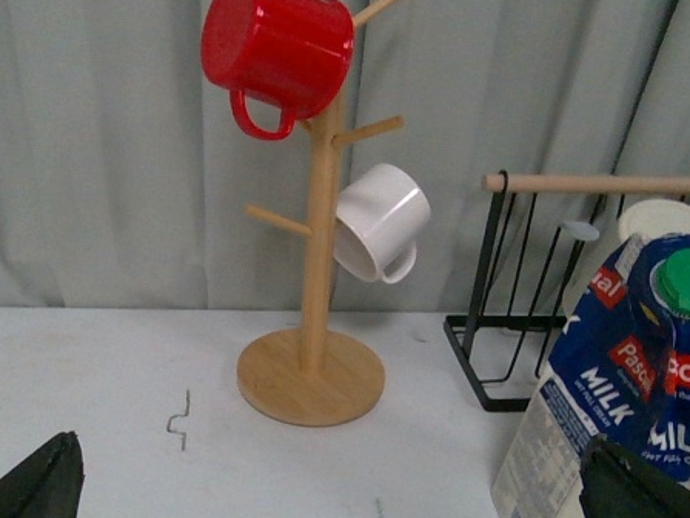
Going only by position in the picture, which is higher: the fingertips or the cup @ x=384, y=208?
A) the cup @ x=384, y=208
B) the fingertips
A)
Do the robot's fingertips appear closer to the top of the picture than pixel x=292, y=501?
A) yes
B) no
A)
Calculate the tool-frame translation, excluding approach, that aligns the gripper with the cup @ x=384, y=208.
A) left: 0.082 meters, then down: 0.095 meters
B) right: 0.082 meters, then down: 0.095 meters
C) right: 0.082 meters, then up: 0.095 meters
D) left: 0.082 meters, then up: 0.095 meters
B)
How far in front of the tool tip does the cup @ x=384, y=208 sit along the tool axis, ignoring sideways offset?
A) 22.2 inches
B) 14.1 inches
B)
